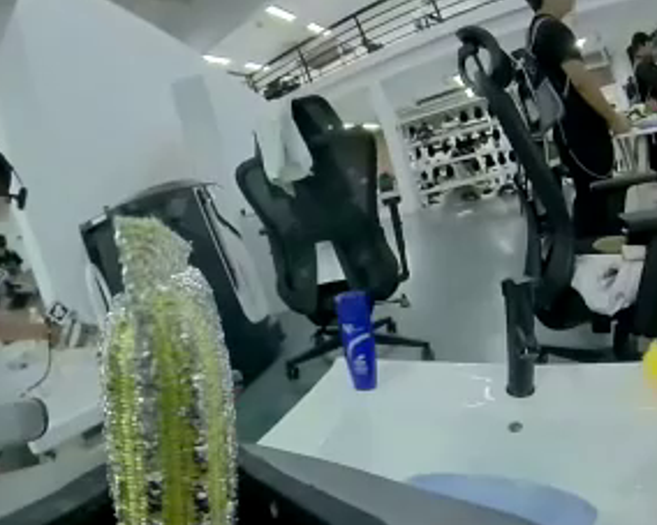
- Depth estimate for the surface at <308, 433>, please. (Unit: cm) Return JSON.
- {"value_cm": 54.8}
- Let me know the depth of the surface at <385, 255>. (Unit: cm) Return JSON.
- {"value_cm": 140.3}
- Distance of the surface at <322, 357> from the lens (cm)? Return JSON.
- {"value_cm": 185.9}
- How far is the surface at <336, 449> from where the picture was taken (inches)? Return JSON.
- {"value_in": 20.1}
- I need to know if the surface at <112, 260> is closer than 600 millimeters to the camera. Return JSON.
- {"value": false}
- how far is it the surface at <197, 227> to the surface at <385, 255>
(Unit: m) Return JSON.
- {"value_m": 0.810}
